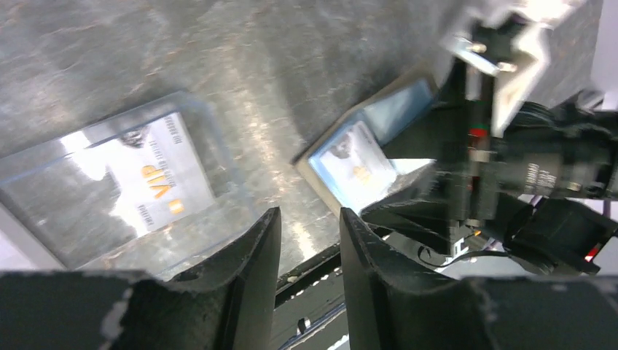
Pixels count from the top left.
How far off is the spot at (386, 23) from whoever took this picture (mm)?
The camera is 286mm from the spot at (386, 23).
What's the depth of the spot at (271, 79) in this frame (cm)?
The spot at (271, 79) sits about 25.6cm away.
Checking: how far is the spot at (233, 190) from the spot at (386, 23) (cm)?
roughly 20.4cm
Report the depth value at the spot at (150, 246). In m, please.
Approximately 0.259m.
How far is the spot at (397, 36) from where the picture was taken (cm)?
I'd say 29.5cm.
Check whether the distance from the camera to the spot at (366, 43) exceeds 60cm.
nope
